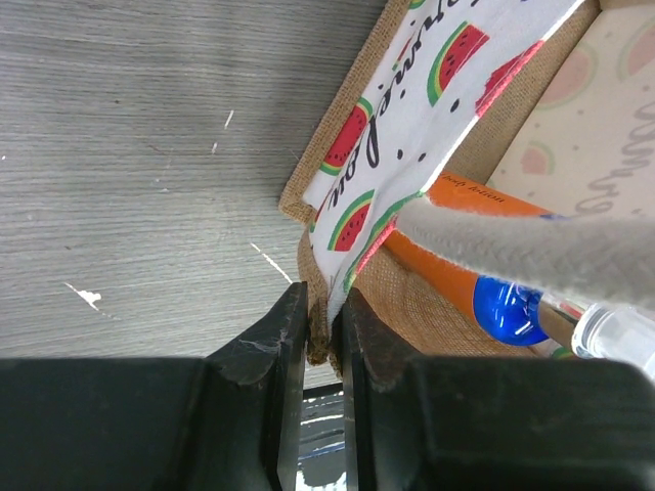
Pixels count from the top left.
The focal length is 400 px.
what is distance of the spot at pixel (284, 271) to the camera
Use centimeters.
26.5 cm

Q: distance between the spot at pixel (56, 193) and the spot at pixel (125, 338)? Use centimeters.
9.4 cm

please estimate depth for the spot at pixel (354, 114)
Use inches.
8.9 in

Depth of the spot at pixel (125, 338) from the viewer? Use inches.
9.6 in

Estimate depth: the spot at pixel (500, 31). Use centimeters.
10.7 cm

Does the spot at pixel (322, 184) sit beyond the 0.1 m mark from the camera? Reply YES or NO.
YES

